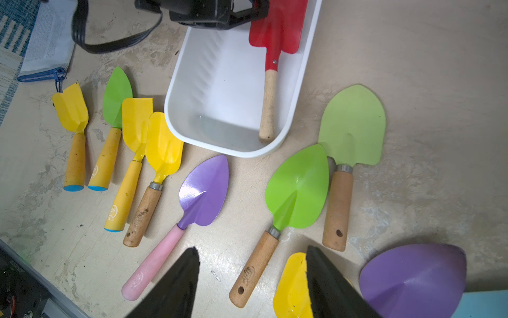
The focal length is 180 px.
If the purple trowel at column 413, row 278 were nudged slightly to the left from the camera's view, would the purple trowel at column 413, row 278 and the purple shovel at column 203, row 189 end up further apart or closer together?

closer together

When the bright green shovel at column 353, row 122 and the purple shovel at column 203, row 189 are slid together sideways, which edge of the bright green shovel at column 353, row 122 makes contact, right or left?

left

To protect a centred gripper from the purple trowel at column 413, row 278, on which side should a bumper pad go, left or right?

right

